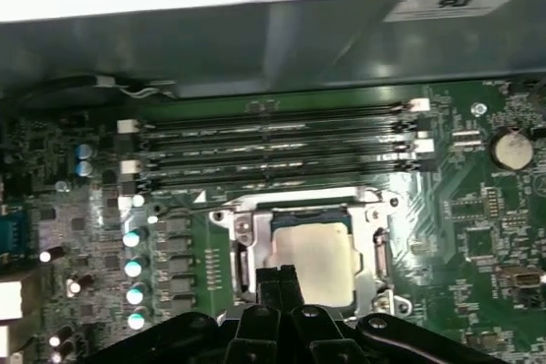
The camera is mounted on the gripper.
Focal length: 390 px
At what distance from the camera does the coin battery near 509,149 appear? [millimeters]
206mm
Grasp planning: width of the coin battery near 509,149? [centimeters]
2.3cm
